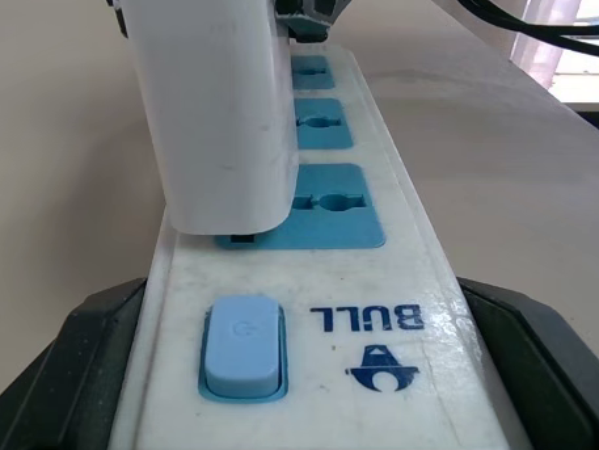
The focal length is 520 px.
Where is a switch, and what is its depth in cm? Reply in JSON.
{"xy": [243, 350], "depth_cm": 7.5}
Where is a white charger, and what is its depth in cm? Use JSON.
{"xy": [207, 87], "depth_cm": 7.7}
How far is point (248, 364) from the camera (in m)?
0.073
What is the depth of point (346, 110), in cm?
15.1
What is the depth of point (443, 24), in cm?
33.9
